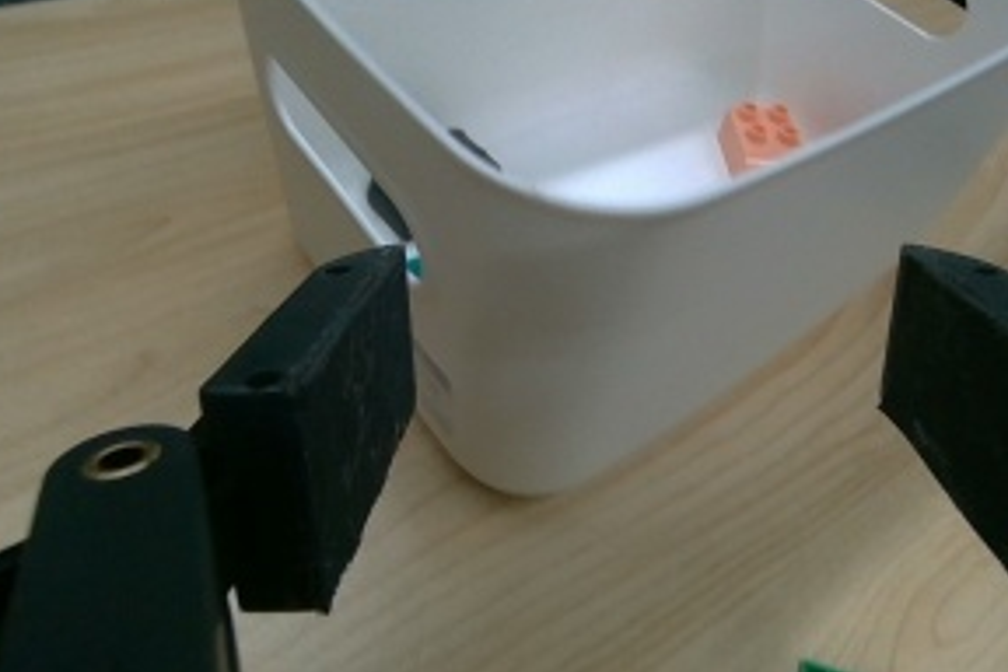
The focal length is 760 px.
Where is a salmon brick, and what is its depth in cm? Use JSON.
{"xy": [764, 138], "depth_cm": 35.6}
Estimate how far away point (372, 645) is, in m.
0.22
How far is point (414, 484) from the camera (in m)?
0.25
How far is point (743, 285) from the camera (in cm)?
19.6
